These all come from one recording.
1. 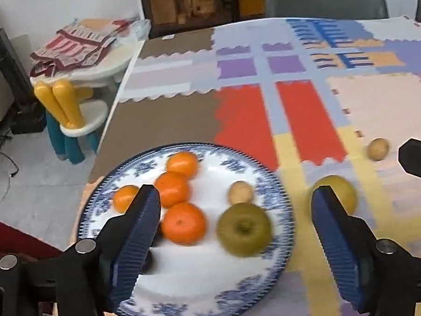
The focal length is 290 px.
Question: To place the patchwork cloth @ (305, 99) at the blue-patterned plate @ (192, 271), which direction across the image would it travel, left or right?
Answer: Left.

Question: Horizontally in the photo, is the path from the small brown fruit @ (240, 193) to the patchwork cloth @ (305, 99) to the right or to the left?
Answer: Right.

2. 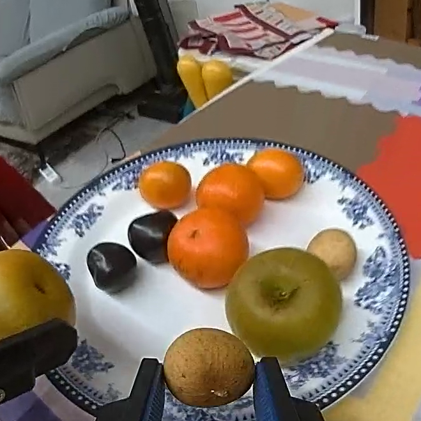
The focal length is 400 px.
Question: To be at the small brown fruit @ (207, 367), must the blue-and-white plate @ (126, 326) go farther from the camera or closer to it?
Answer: Closer.

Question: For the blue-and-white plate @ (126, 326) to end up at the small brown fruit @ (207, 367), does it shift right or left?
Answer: Right.

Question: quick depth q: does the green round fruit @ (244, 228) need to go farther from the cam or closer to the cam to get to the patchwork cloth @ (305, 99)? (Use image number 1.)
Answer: Farther.

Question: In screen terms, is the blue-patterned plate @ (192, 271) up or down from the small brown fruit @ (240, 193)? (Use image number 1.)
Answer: Down.

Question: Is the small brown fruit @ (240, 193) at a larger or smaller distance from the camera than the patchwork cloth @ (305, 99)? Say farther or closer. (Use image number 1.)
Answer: Closer.

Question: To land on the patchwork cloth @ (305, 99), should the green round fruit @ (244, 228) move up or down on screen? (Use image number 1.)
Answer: Up.

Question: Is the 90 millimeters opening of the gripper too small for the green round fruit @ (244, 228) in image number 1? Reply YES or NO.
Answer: NO.

